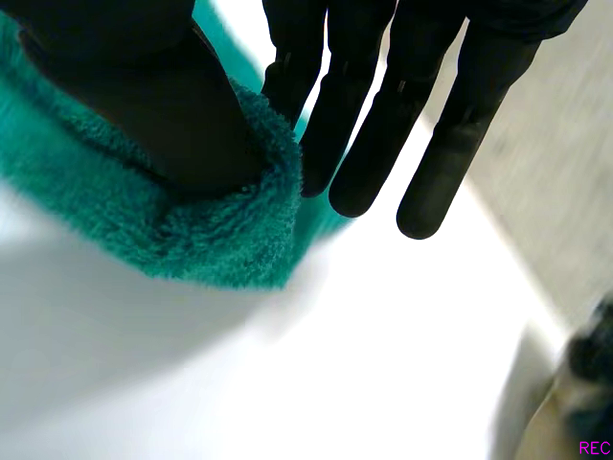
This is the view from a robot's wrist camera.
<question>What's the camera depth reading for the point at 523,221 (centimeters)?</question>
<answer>59.4</answer>
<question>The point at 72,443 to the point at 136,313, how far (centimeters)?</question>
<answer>4.4</answer>
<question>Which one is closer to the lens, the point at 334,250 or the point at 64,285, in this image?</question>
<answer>point at 64,285</answer>
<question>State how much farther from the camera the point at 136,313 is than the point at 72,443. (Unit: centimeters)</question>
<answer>3.1</answer>
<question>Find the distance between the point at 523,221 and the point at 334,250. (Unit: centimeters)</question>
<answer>48.0</answer>
